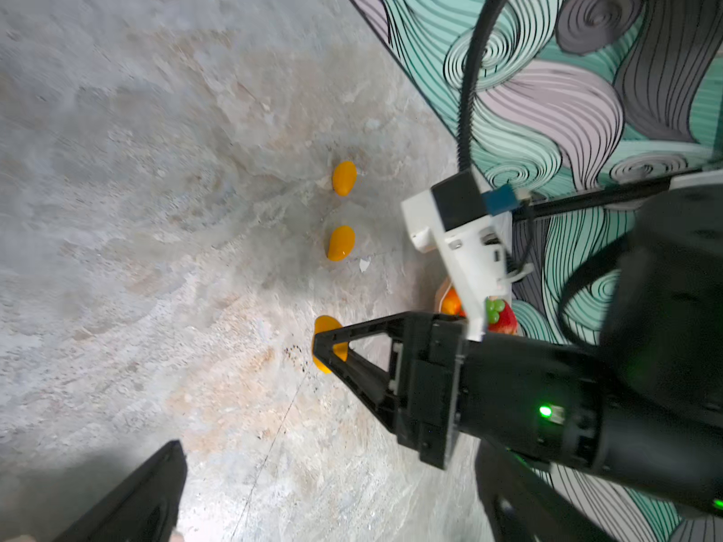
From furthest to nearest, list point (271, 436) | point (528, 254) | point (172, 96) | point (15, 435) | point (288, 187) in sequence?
point (528, 254) > point (288, 187) > point (271, 436) > point (172, 96) > point (15, 435)

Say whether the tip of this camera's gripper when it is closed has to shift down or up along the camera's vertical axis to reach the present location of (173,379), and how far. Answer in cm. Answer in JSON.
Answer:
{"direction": "down", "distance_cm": 2.1}

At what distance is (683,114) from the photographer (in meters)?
0.58

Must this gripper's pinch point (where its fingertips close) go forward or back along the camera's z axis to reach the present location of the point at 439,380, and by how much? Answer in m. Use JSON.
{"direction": "forward", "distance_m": 0.053}

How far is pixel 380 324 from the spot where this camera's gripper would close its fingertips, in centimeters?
9.9

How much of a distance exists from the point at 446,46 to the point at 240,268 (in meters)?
0.47

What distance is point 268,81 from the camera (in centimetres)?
28.9

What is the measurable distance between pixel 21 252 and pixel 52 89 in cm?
9.5

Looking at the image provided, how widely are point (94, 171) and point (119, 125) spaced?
0.04 metres

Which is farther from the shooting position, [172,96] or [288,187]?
[288,187]

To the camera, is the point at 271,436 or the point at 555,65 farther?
the point at 555,65

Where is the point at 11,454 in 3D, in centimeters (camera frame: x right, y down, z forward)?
(-18.7, 9.2, 14.2)

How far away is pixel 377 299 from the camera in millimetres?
389

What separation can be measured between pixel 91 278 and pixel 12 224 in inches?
1.75

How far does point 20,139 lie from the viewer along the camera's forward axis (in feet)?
0.51

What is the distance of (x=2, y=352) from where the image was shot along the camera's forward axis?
14.2 cm

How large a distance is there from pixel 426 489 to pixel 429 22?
0.63 metres

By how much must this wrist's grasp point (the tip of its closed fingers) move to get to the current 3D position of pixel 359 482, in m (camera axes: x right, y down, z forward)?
(0.005, 0.169, 0.242)

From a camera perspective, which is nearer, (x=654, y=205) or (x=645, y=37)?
(x=654, y=205)

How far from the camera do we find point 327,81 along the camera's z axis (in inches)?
13.87

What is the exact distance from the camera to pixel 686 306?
0.10 metres

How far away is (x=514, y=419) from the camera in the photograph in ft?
0.49

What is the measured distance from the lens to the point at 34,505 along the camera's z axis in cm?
14.6

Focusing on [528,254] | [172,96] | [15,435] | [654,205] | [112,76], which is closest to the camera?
[654,205]

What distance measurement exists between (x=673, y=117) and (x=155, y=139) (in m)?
0.79

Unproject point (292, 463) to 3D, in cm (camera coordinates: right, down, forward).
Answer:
(-6.5, 16.7, 27.3)

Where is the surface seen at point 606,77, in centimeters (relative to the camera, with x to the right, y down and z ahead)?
(38.3, -28.5, 52.8)
